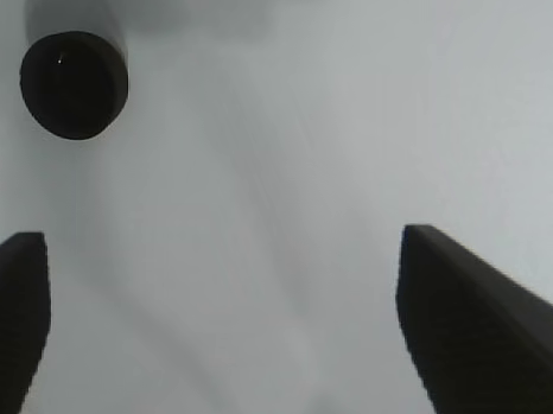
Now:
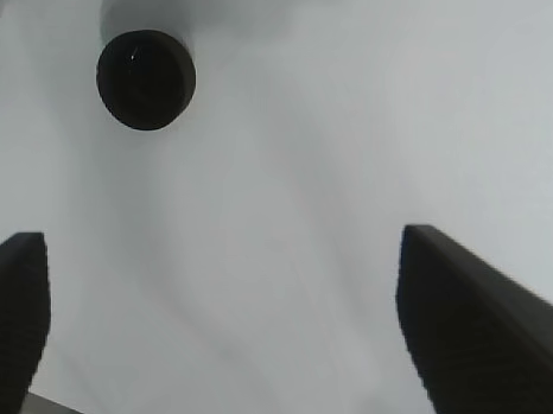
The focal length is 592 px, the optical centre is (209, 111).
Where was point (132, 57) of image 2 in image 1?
[59, 61]
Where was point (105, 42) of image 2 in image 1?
[29, 43]
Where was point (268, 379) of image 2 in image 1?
[213, 391]
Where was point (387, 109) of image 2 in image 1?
[329, 114]
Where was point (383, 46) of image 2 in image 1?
[324, 49]
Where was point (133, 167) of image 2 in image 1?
[66, 177]
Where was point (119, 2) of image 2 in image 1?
[44, 1]
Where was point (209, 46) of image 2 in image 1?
[143, 48]
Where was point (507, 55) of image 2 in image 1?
[449, 57]
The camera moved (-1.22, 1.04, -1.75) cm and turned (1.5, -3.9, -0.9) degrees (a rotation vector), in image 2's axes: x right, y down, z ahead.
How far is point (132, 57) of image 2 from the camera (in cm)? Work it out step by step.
In image 1: (59, 61)
Lens distortion: small
With the camera's turn undone = (59, 61) rotated by (-1.5, 3.9, 0.9) degrees = (102, 75)
Disparity in x = 102 - 132 = -30 px
Pixels from centre = 102 - 209 = -107 px
Depth = (focal length × move right - pixels from centre × move ahead) / disparity = (592 × (-1.22) - (-107) × (-1.75)) / (-30) = (-722.24 - 187.25) / (-30) = -909.49 / (-30) = 30.3 cm
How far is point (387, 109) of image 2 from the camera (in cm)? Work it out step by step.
In image 1: (329, 114)
Lens distortion: small
With the camera's turn undone = (329, 114) rotated by (-1.5, 3.9, 0.9) degrees = (371, 132)
Disparity in y = 132 - 109 = 23 px
Pixels from centre = 132 - 111 = 21 px
Depth = (focal length × move down - pixels from centre × move ahead) / disparity = (592 × 1.04 - 21 × (-1.75)) / 23 = (615.68 - (-36.75)) / 23 = 652.43 / 23 = 28.4 cm
